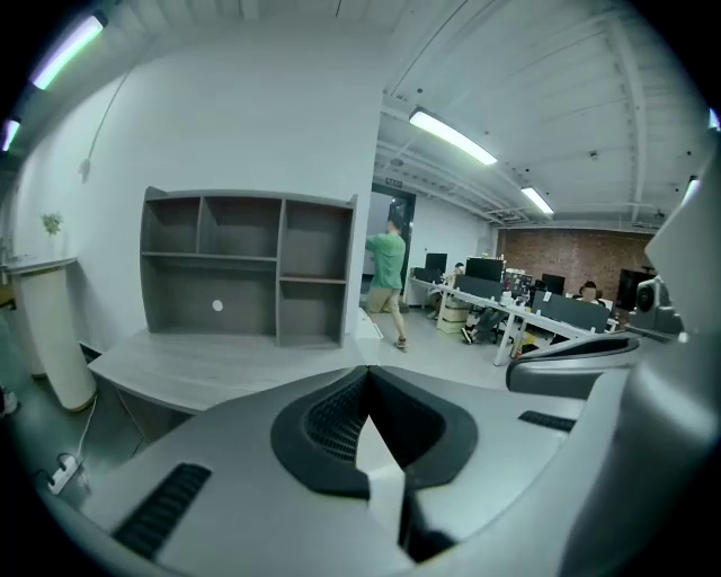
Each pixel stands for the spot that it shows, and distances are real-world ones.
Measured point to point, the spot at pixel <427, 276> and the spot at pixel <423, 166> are 2.02 m apart.
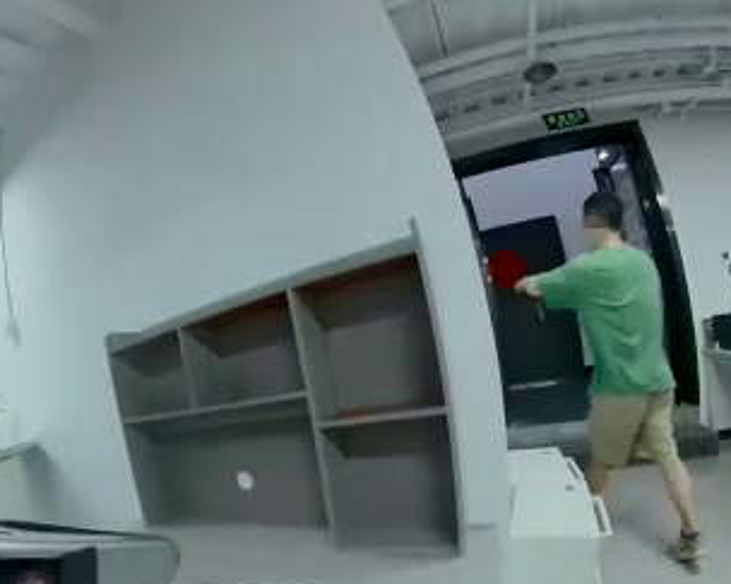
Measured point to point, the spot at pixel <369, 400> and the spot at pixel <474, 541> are 0.37 m apart.
